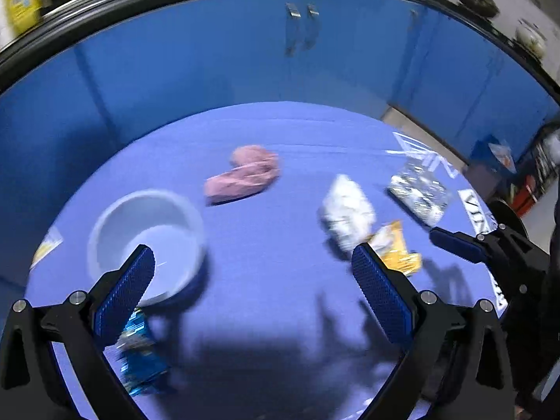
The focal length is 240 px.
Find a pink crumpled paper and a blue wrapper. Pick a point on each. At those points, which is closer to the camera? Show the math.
Pink crumpled paper: pixel (241, 175), depth ≈ 21.8 cm
Blue wrapper: pixel (140, 352), depth ≈ 12.9 cm
Depths: 12.9 < 21.8
Answer: blue wrapper
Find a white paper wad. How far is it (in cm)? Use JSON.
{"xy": [347, 210], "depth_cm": 19.2}
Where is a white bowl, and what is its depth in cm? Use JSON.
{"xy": [96, 239], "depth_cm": 14.5}
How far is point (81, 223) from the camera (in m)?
0.206
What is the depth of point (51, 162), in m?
0.226
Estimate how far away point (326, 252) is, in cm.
19.5
